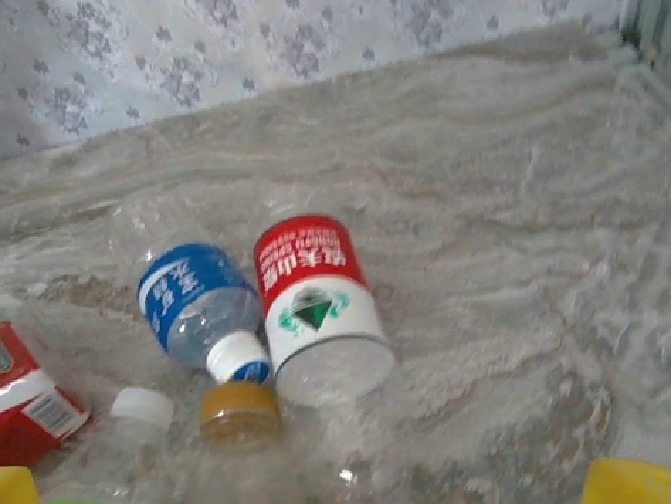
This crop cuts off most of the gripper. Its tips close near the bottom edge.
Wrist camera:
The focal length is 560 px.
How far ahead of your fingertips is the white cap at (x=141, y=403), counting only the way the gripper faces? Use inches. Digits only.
6.6

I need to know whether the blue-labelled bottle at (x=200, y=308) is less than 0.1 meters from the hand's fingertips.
no

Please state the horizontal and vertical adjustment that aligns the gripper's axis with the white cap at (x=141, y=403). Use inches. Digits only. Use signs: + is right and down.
[-3.4, 4.4]

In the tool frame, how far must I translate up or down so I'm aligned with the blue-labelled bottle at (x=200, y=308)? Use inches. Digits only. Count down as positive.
2.9

